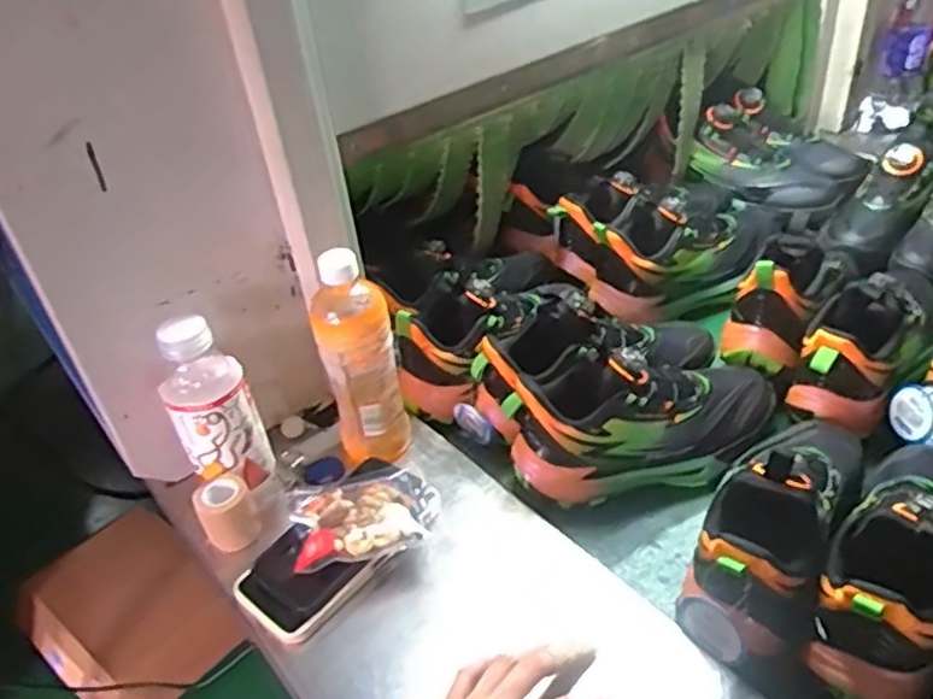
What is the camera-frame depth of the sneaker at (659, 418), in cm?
68.1
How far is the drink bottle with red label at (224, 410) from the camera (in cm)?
64.8
